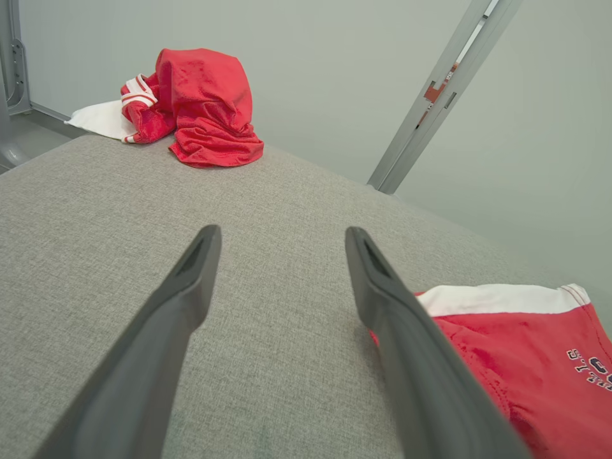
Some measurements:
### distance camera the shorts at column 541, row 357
Close to 28.0 centimeters.

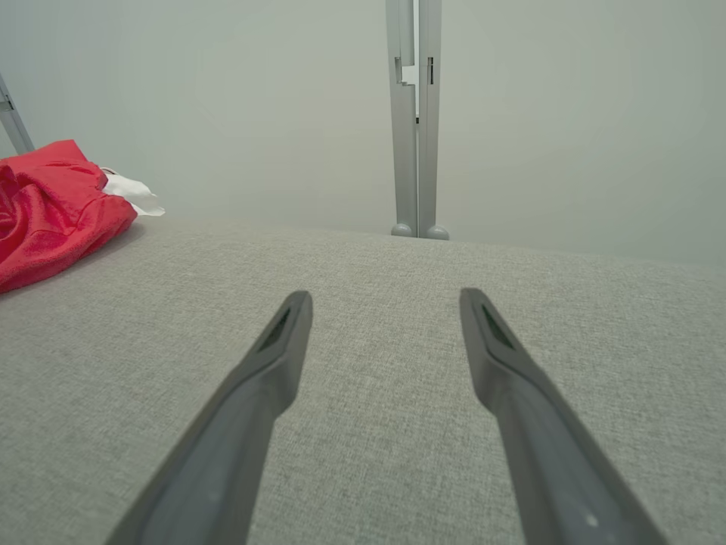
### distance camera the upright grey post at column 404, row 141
Close to 60.0 centimeters.

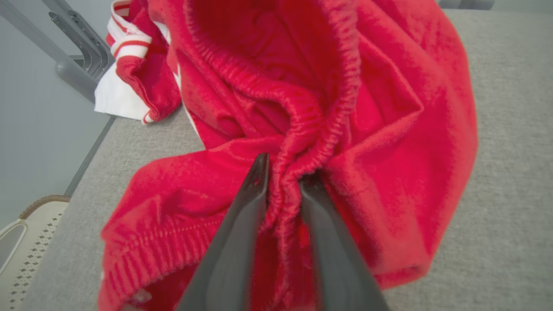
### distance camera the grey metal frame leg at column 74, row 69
Close to 43.6 centimeters.

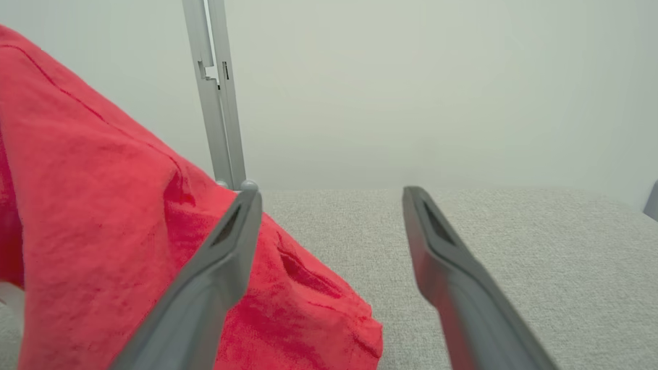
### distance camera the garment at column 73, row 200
Close to 14.5 centimeters.

